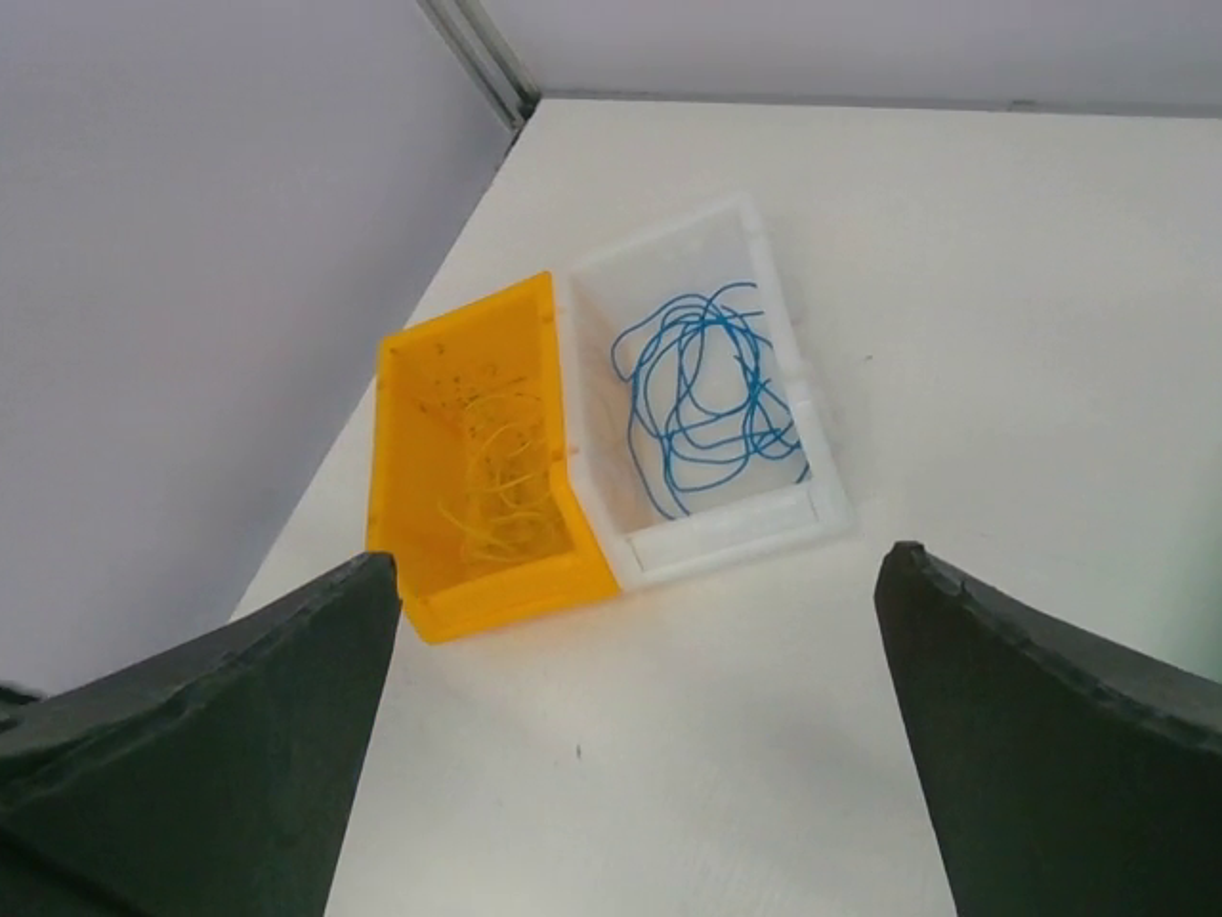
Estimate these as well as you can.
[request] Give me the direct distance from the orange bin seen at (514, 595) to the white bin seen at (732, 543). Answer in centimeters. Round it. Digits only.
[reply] 12
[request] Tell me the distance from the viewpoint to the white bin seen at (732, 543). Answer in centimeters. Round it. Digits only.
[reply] 40
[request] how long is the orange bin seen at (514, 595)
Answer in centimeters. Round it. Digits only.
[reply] 19
